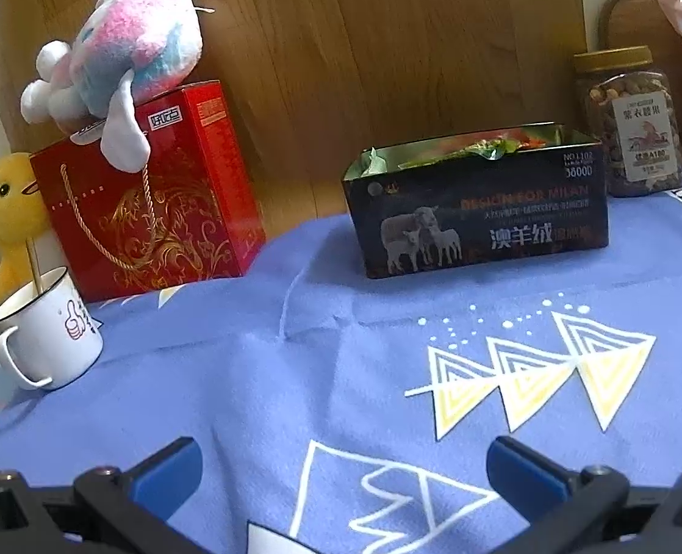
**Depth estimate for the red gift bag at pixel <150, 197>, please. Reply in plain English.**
The red gift bag at pixel <150, 197> appears at a camera distance of 411 millimeters.

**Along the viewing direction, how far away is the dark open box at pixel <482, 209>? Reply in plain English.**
The range from the camera to the dark open box at pixel <482, 209> is 320 millimeters.

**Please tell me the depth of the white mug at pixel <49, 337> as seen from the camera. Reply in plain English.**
The white mug at pixel <49, 337> appears at a camera distance of 326 millimeters.

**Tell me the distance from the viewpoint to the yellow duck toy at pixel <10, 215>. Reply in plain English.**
The range from the camera to the yellow duck toy at pixel <10, 215> is 409 millimeters.

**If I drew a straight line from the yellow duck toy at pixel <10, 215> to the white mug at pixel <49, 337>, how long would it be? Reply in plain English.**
The 3D distance between the yellow duck toy at pixel <10, 215> and the white mug at pixel <49, 337> comes to 194 millimeters.

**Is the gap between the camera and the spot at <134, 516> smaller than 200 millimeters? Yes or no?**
yes

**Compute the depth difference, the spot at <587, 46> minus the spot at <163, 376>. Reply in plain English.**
The spot at <587, 46> sits deeper in the scene than the spot at <163, 376>, by 108 millimeters.

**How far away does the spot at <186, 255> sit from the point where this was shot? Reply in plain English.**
The spot at <186, 255> lies at roughly 438 millimeters from the camera.

